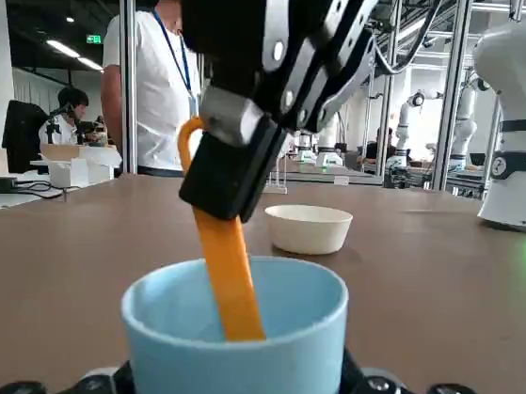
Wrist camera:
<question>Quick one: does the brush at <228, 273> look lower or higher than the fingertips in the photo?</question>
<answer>higher</answer>
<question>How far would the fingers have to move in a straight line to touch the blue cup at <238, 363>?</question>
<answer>roughly 7.4 centimeters</answer>
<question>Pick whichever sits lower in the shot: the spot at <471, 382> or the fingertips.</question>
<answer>the spot at <471, 382></answer>
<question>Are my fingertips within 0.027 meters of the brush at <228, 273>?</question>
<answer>nope</answer>
